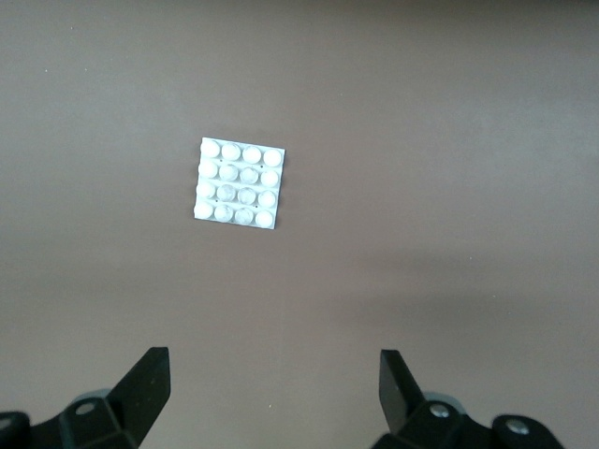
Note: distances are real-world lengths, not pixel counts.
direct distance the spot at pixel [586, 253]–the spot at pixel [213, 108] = 0.647 meters.
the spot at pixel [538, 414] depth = 0.630 meters.
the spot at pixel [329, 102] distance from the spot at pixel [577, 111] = 0.387 meters.
